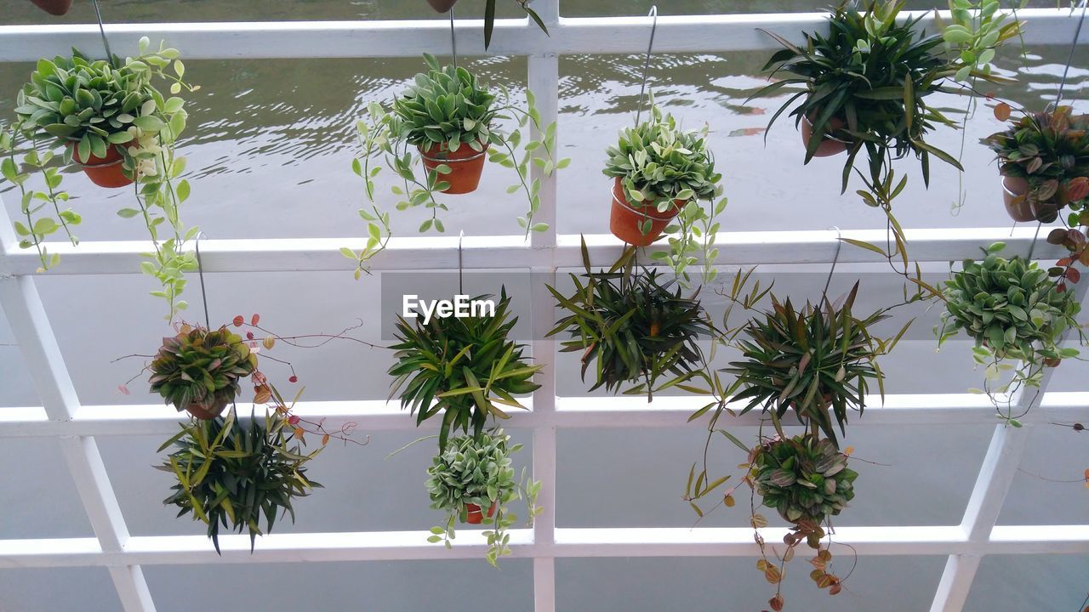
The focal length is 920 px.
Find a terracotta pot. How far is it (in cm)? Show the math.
Pixel: (636, 217)
Endpoints: (611, 212), (669, 223)
Span in the image = √((669 - 611)² + (223 - 212)²) = 59 px
True span ≈ 10.2 cm
Depth = focal length · true span / span in the image = 920 · 10.2 / 59 = 159.1 cm
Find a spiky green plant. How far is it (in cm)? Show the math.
Pixel: (812, 363)
Endpoints: (726, 371), (909, 324)
Span in the image = √((909 - 726)² + (371 - 324)²) = 189 px
True span ≈ 35.3 cm
Depth = focal length · true span / span in the image = 920 · 35.3 / 189 = 171.8 cm
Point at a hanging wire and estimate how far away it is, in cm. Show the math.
Pixel: (202, 281)
Endpoints: (197, 235), (207, 328)
Span in the image = √((207 - 197)² + (328 - 235)²) = 94 px
True span ≈ 16.7 cm
Depth = focal length · true span / span in the image = 920 · 16.7 / 94 = 163.4 cm
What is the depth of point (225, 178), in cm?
230.3
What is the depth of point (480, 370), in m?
1.727
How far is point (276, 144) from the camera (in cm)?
229.4
